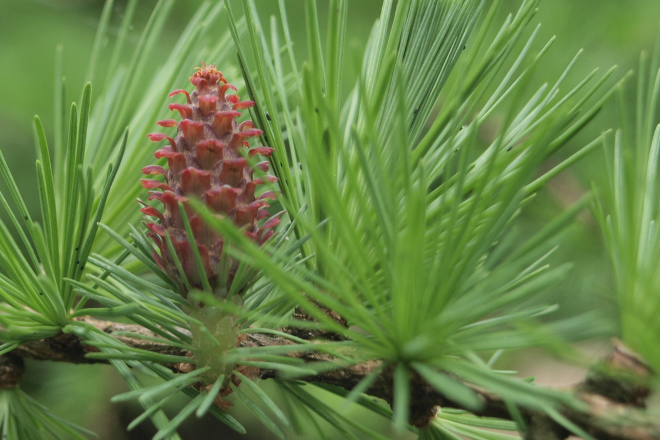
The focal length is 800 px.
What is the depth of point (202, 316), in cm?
8.4
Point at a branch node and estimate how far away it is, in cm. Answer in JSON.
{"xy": [620, 378], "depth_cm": 6.7}
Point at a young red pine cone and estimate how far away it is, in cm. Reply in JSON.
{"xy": [206, 179], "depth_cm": 8.3}
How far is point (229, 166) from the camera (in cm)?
8.3
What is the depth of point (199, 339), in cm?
8.2
